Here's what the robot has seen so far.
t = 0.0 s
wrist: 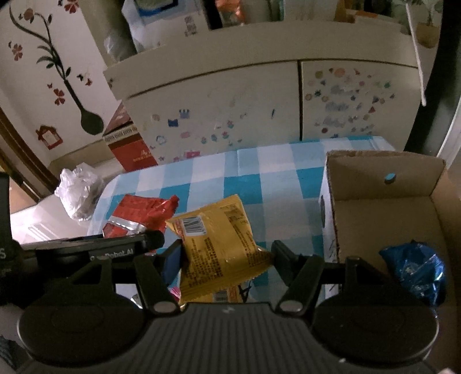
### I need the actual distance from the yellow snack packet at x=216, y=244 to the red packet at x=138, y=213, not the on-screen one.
About 12.2 centimeters, straight-line.

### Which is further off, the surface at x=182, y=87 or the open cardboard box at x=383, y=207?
The surface at x=182, y=87 is more distant.

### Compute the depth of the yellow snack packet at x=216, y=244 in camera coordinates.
The yellow snack packet at x=216, y=244 sits about 12.8 centimeters away.

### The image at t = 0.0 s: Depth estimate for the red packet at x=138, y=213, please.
Around 21.3 centimeters.

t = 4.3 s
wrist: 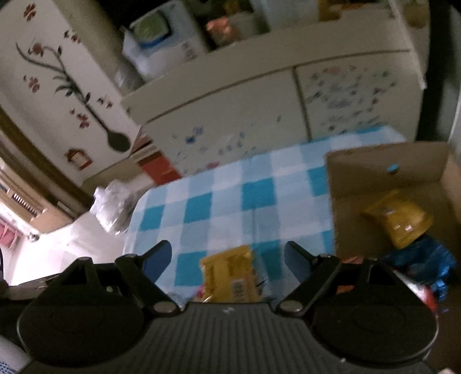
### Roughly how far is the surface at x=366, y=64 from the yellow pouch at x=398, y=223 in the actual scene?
24.1 centimeters

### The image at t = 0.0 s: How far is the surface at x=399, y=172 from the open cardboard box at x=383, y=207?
Close to 5.2 centimeters.

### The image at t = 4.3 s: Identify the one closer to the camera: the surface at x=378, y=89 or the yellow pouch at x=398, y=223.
The yellow pouch at x=398, y=223, by the look of it.

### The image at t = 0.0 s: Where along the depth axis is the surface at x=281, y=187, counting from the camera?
Depth: 29.8 centimeters.

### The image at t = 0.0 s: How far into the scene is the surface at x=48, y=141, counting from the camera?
The camera is 84.8 centimeters from the surface at x=48, y=141.

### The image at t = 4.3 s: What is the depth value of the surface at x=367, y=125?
Somewhere near 32.0 centimeters.

